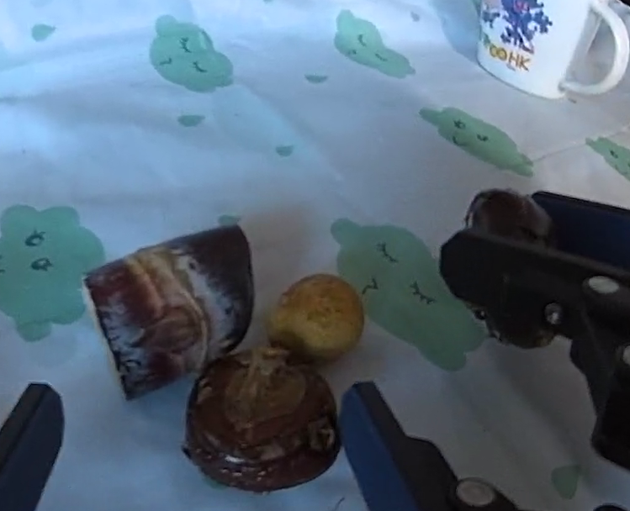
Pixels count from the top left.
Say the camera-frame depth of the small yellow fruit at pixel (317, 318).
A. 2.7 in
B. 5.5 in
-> B
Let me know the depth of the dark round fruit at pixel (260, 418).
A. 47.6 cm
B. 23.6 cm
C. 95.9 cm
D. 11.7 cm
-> D
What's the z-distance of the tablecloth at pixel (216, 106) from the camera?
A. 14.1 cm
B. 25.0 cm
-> B
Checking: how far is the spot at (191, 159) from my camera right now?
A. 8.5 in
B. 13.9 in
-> A
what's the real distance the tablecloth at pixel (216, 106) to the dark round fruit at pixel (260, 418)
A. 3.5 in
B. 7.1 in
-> B
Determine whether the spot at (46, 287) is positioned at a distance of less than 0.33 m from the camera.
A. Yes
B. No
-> A
